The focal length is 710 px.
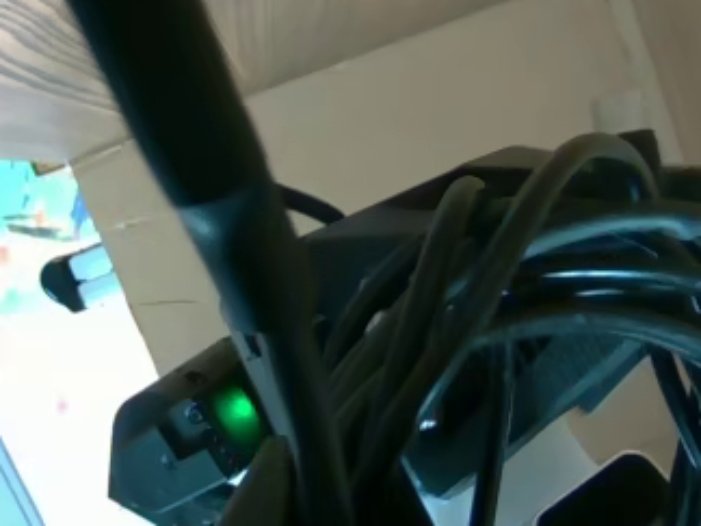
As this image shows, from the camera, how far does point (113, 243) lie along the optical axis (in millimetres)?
918

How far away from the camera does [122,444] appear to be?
0.901ft

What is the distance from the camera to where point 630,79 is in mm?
925

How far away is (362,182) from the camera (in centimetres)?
94.3

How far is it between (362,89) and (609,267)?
2.751ft

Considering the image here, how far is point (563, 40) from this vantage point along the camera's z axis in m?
0.918

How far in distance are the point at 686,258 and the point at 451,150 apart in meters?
0.831

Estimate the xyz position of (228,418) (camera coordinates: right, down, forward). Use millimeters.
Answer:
(-46, 58, 267)

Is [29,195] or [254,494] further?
[29,195]

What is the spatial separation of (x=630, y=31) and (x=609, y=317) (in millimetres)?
919

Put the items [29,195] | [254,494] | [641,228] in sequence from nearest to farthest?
[254,494] → [641,228] → [29,195]

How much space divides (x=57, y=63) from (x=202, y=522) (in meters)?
0.332

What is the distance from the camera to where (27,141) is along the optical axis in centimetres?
67.7

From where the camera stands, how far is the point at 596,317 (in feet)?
0.389

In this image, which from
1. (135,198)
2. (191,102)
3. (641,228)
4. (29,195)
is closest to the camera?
(191,102)

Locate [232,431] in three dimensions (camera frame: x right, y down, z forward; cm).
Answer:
(-4.4, 6.3, 26.7)

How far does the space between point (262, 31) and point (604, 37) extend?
0.537 m

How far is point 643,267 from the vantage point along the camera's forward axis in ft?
0.396

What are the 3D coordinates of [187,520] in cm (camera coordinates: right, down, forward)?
(-6.3, 9.9, 27.5)

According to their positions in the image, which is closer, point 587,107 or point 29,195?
point 587,107

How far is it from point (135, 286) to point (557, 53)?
2.098ft

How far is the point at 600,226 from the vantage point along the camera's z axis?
0.389 ft

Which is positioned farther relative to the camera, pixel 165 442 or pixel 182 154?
pixel 165 442
